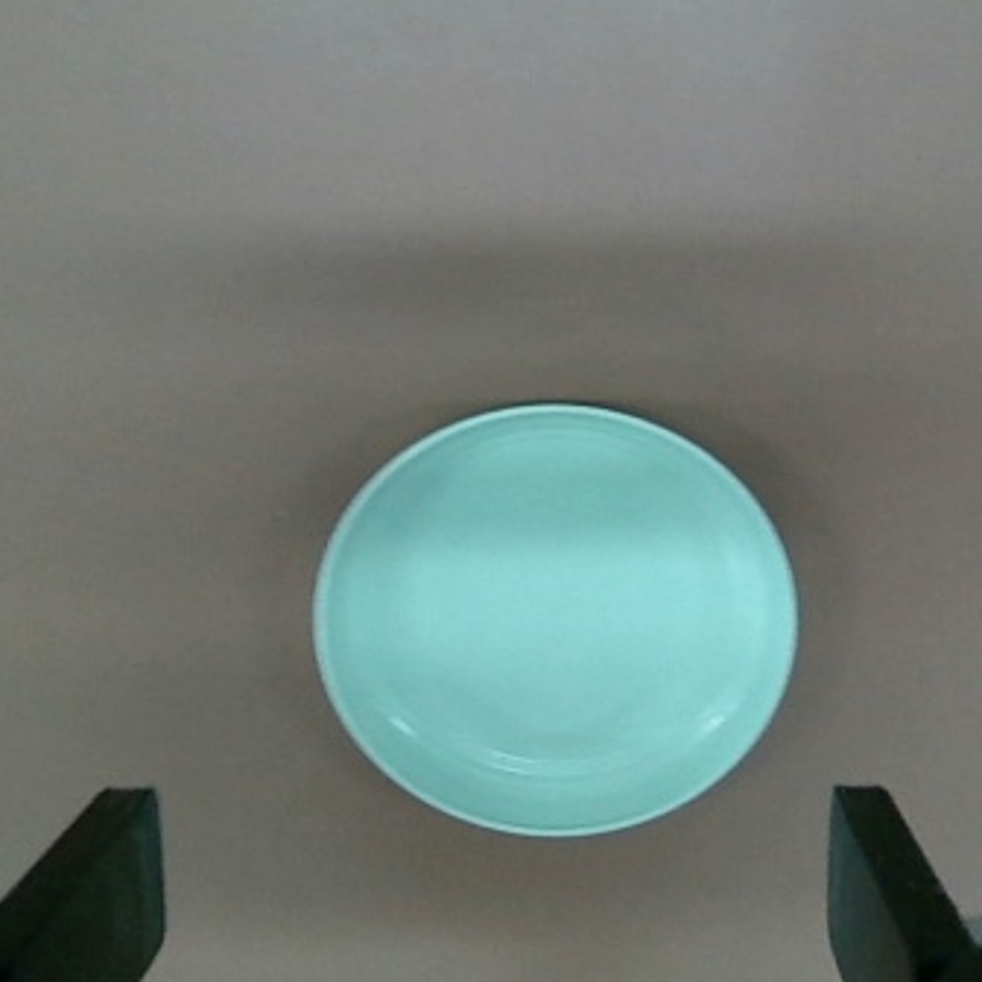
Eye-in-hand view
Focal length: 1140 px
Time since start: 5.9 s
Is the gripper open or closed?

The gripper is open.

How far are the pincers' tips from the green plate at (556, 615)? A rough figure will do.

~13 inches.

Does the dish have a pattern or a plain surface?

Plain, glossy surface

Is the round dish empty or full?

Empty

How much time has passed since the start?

5.9 s

